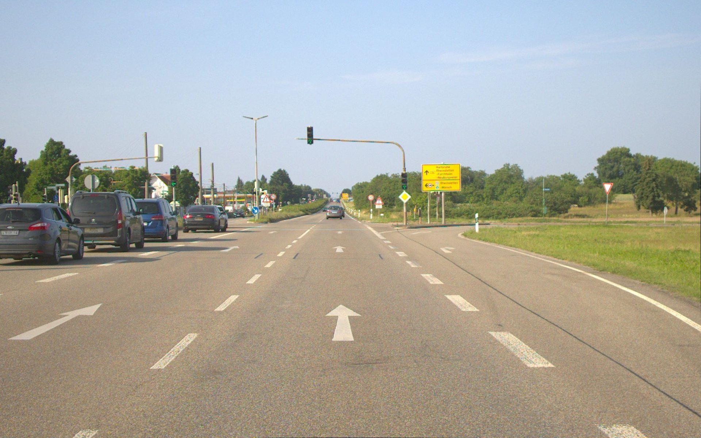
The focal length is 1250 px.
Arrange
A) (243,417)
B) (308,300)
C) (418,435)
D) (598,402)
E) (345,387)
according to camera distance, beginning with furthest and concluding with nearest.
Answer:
(308,300)
(345,387)
(598,402)
(243,417)
(418,435)

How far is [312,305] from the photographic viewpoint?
1790cm

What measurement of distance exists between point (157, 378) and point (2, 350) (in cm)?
261

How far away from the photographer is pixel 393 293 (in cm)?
2038

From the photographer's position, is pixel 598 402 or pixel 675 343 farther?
pixel 675 343

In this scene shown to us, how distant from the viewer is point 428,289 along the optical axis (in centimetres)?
2131

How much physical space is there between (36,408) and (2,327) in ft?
19.0

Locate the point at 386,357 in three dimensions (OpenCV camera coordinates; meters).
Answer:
(0.37, 1.37, 12.05)

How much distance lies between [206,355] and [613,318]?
6197 mm

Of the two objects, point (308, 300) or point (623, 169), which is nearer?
point (308, 300)

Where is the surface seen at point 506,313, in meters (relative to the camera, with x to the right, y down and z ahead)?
(2.15, 1.33, 16.93)

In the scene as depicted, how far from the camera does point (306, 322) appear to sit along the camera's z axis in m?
15.3

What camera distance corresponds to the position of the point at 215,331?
1434cm

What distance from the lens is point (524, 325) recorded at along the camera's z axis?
15.0 meters

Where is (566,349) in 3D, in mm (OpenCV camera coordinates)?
(2202, 1355, 12646)

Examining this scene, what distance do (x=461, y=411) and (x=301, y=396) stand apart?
1.36 metres

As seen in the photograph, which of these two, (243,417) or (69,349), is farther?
(69,349)

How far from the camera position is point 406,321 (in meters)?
15.7

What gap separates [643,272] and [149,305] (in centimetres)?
1205

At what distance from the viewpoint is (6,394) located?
31.7 feet

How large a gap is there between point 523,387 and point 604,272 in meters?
17.0

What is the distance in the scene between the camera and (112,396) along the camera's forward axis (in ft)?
31.5

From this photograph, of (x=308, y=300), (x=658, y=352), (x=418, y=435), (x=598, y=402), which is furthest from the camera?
(x=308, y=300)
